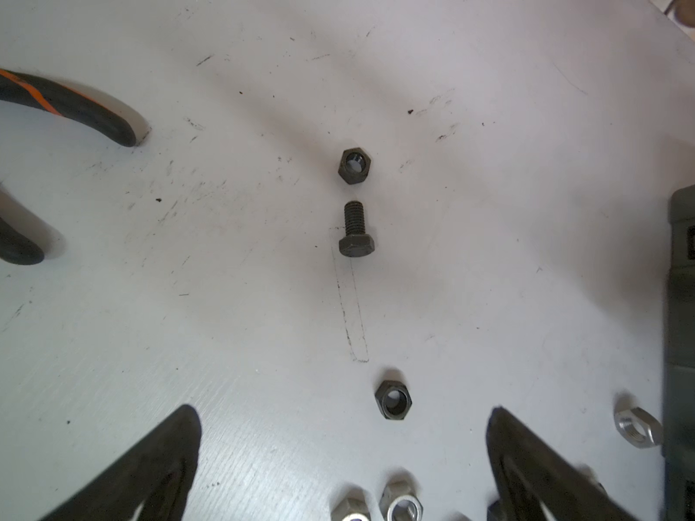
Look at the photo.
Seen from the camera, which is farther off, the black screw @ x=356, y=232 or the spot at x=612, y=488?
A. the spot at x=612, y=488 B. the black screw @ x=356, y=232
A
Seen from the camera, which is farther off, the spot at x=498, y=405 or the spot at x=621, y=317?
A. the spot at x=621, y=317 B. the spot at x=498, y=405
A
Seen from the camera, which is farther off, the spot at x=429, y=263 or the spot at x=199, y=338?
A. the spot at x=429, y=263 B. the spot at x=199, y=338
A
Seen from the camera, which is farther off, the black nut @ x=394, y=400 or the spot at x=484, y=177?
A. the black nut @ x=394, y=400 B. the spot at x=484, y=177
B
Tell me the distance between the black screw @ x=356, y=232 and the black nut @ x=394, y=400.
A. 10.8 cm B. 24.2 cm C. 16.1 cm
A
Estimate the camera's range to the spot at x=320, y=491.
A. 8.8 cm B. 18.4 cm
B
